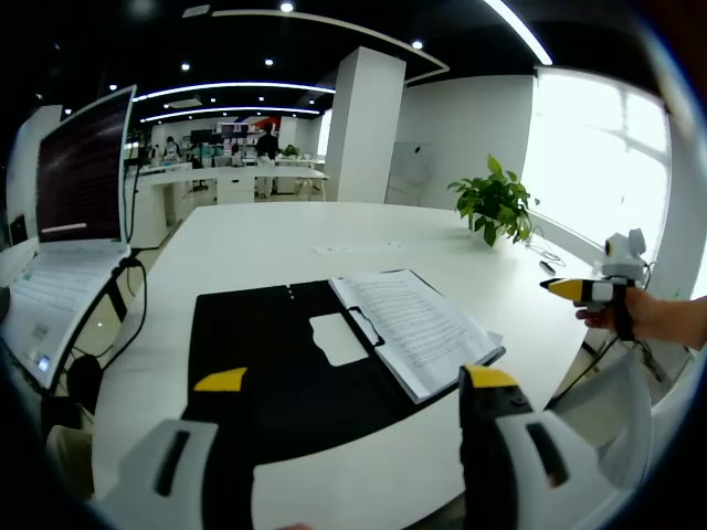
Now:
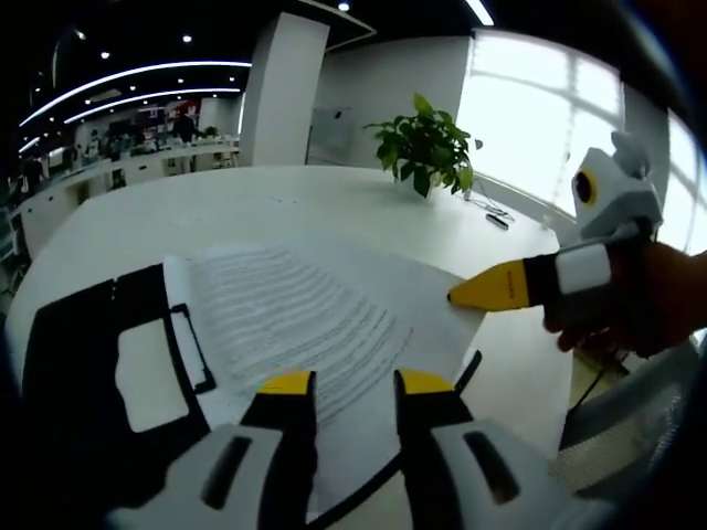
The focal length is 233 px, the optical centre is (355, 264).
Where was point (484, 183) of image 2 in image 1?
[544, 226]
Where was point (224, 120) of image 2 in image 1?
[303, 140]
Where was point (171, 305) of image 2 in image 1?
[348, 306]
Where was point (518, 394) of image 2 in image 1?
[523, 373]
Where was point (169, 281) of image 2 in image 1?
[342, 293]
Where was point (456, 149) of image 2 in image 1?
[519, 206]
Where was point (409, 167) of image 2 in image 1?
[481, 221]
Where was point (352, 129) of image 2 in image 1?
[430, 164]
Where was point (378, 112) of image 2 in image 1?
[451, 147]
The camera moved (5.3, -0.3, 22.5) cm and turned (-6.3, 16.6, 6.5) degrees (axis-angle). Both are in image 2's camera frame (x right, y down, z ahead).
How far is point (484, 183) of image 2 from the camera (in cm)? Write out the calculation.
Same point in image 1: (544, 226)
Lens distortion: too large to triangulate
Depth by eye ≈ 190.8 cm
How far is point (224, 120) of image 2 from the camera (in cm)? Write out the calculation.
Same point in image 1: (303, 140)
Lens distortion: too large to triangulate
Depth by eye ≈ 477.4 cm
